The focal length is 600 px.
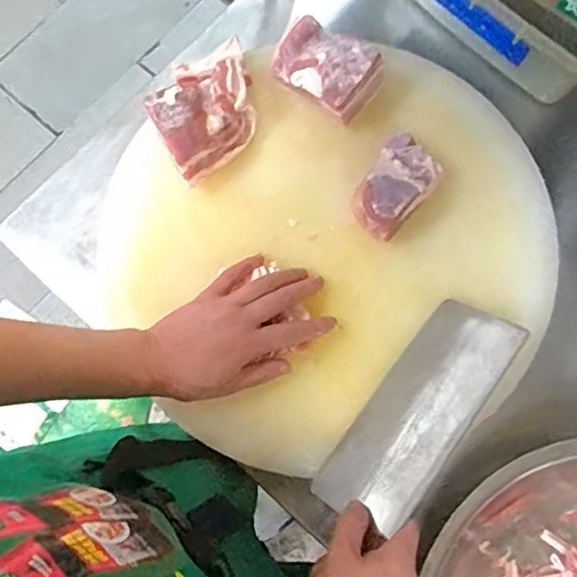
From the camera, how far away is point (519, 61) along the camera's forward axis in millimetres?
665

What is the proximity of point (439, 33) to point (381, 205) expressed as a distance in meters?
0.297

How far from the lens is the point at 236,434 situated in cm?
57.4

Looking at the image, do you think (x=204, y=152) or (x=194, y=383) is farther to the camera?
(x=204, y=152)

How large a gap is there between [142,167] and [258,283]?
0.625ft

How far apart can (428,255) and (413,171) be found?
85mm

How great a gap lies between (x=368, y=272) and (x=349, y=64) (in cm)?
20.6

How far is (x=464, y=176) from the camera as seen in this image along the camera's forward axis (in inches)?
24.65

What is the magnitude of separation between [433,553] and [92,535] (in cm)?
31.6

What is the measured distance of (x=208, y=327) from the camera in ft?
1.748

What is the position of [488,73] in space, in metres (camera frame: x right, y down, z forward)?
(0.239, -0.257, 0.717)

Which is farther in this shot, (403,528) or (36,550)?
(403,528)

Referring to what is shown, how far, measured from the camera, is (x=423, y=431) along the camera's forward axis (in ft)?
1.736

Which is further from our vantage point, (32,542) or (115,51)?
(115,51)

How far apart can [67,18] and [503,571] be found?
68.79 inches

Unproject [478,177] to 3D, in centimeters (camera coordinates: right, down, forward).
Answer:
(19.9, -11.6, 62.6)

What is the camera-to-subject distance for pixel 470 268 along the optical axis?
598 millimetres

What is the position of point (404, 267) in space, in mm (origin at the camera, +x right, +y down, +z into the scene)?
(116, -21, 600)

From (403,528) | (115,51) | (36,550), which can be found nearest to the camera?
(36,550)

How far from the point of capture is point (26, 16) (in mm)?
1697

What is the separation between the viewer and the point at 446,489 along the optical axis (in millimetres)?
604

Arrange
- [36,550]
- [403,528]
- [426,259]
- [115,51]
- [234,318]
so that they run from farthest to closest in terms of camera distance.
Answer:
1. [115,51]
2. [426,259]
3. [234,318]
4. [403,528]
5. [36,550]

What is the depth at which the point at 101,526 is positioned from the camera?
329 millimetres
